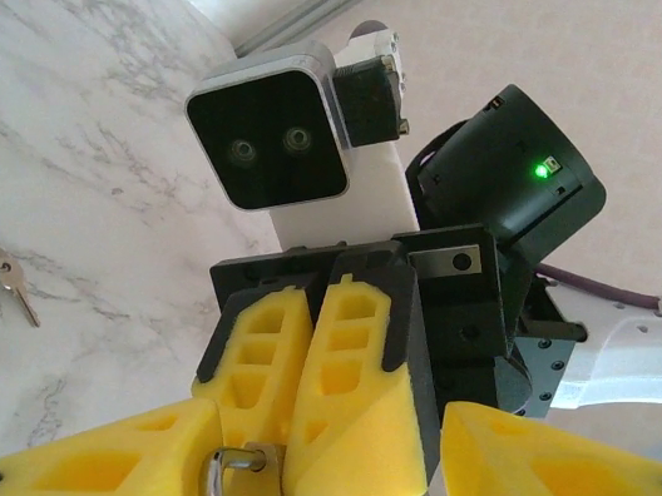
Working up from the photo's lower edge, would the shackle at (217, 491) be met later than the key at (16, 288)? No
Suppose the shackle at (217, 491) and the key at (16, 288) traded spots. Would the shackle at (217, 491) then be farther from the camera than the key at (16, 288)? Yes
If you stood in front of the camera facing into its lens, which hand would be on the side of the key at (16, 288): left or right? Right
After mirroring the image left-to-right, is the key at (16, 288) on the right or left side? Right
